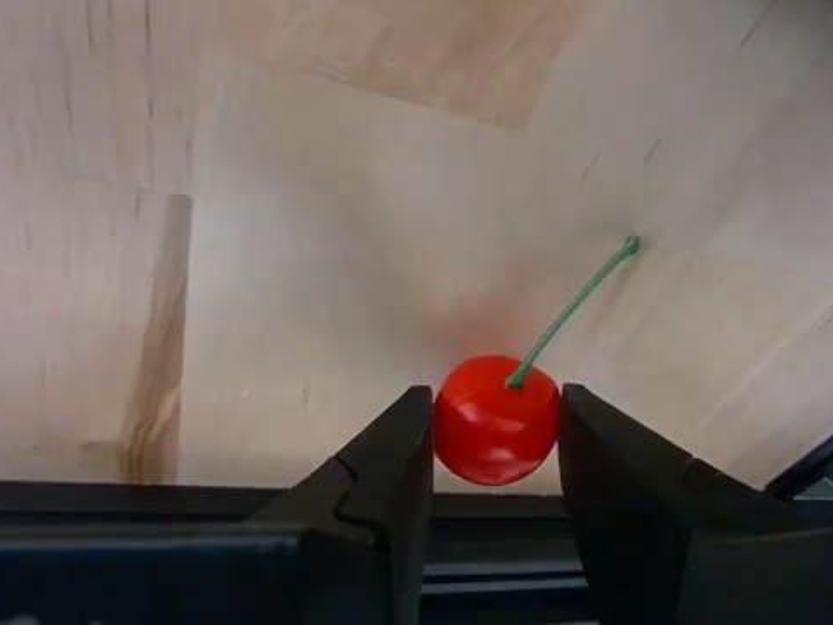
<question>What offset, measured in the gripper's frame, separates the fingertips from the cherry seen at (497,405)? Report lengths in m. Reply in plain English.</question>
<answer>The move is 0.002 meters to the left, 0.007 meters up and 0.010 meters back.</answer>
